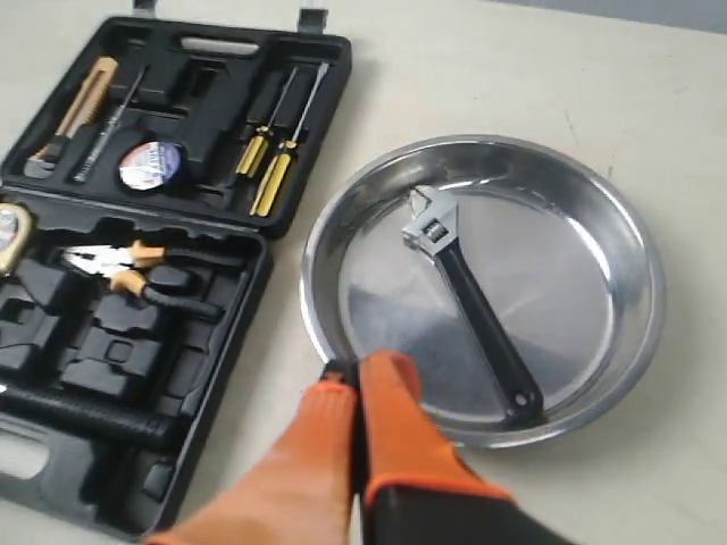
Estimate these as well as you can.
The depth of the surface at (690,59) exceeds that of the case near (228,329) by 10 cm.
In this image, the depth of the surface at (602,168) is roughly 45 cm.
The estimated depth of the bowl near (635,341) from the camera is 35 cm.
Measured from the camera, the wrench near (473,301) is 40 cm away.
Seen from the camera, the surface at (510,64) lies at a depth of 52 cm.
